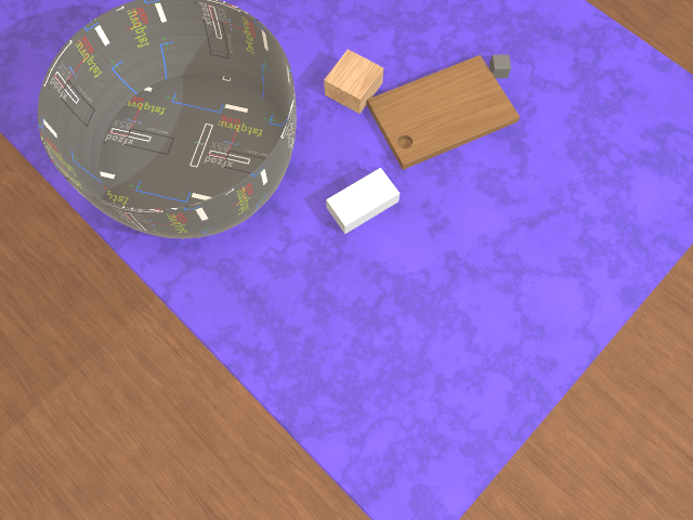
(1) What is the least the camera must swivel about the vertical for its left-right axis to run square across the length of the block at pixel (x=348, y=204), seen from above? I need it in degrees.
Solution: 58
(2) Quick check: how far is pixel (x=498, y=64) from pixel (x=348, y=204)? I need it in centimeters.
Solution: 26.2
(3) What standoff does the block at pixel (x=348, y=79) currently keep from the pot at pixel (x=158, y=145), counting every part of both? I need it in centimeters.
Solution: 5.2
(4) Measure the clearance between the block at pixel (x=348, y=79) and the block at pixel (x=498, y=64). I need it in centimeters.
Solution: 13.5
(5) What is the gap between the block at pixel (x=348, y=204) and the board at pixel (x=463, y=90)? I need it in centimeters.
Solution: 2.7
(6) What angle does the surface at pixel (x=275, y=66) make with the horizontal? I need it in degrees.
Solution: 85
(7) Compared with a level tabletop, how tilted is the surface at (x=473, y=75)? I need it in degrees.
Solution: 0
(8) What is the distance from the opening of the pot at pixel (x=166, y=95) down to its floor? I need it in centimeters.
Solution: 11.2
